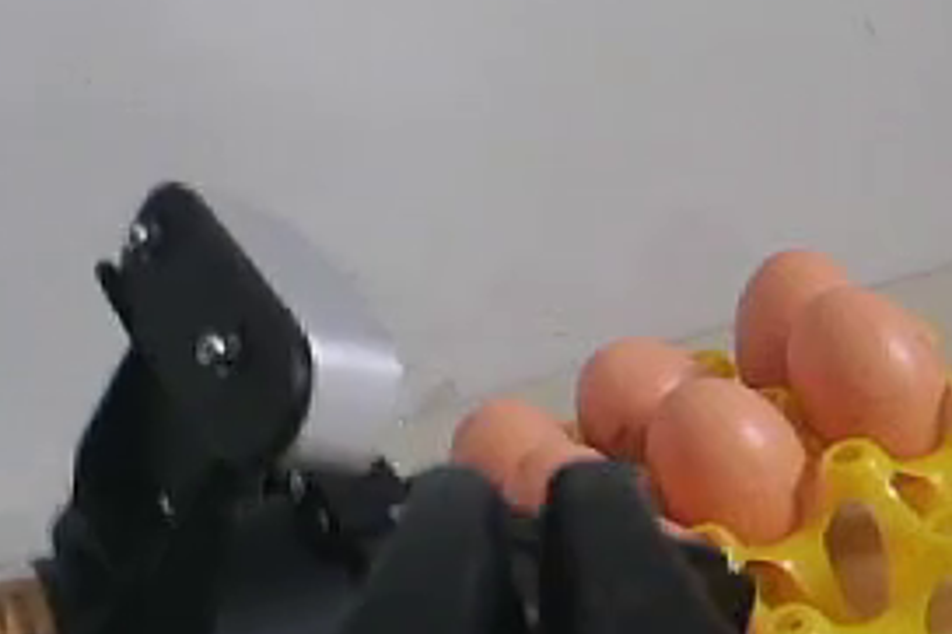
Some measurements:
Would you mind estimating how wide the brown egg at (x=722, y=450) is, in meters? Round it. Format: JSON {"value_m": 0.04}
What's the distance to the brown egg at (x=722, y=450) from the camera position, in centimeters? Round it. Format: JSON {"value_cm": 44}
